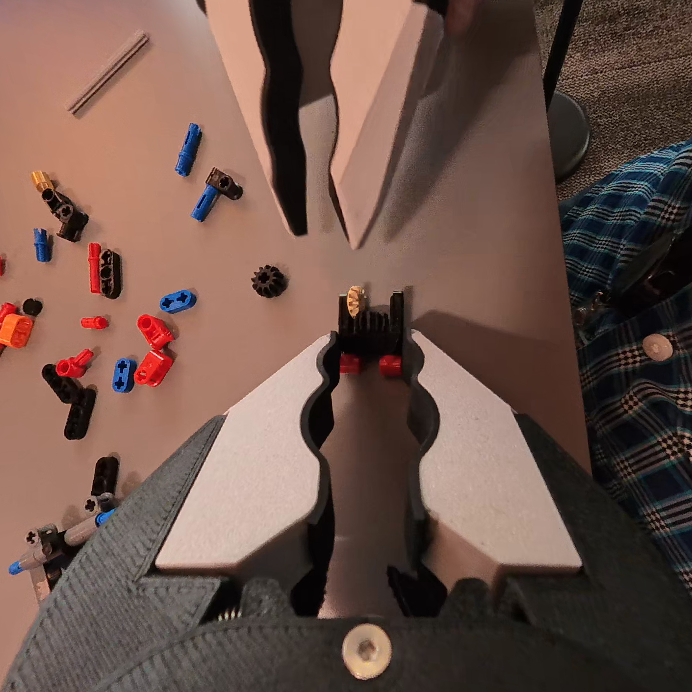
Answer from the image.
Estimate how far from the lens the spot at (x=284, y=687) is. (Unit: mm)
About 43 mm
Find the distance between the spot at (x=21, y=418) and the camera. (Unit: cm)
About 19.5 cm
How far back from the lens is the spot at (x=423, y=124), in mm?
About 174 mm
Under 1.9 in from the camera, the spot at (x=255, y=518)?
No
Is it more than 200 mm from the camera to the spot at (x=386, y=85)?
No
